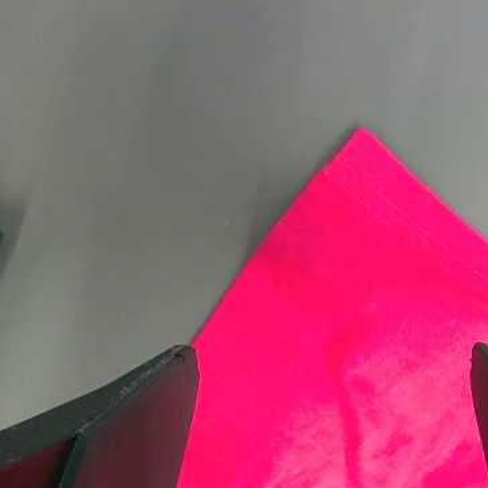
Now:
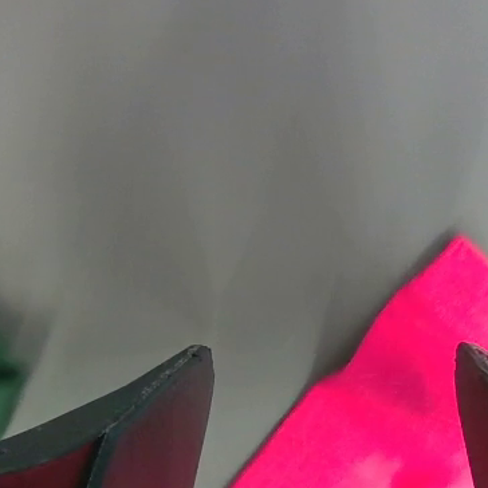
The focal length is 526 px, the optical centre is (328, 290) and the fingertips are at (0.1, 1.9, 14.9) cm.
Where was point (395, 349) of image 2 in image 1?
[317, 224]
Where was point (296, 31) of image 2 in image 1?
out of view
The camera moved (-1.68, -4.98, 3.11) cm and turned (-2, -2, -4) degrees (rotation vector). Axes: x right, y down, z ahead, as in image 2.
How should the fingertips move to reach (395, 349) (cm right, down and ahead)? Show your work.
Same point in image 1: (317, 224)
Lens distortion: small
With the camera's turn undone = (317, 224) rotated by (2, 2, 4) degrees = (341, 205)
Shift in y = 205 - 349 = -144 px
Pixels from centre = 205 - 290 = -85 px
Depth = (focal length * move down - pixels from centre * move ahead) / shift = (526 * (-4.98) - (-85) * 3.11) / (-144) = (-2619.48 - (-264.35)) / (-144) = -2355.13 / (-144) = 16.4 cm
Right of the camera = (x - centre x) * depth / focal length = (395 - 328) * 16.4 / 526 = 2.1 cm
Down from the camera = (y - centre y) * depth / focal length = (349 - 290) * 16.4 / 526 = 1.8 cm
Offset = (right, down, depth) - fingertips = (2.1, 1.8, 16.4) - (0.1, 1.9, 14.9) = (2.0, -0.1, 1.5) cm
Between the fingers? maybe
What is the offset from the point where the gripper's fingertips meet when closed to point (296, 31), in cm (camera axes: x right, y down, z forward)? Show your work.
Same point in image 1: out of view, so can't triangulate
Estimated depth ≈ 14.1 cm
Right of the camera = (x - centre x) * depth / focal length = (296 - 328) * 14.1 / 526 = -0.9 cm
Down from the camera = (y - centre y) * depth / focal length = (31 - 290) * 14.1 / 526 = -6.9 cm
Offset = (right, down, depth) - fingertips = (-0.9, -6.9, 14.1) - (0.1, 1.9, 14.9) = (-1.0, -8.8, -0.8) cm
Between the fingers? no
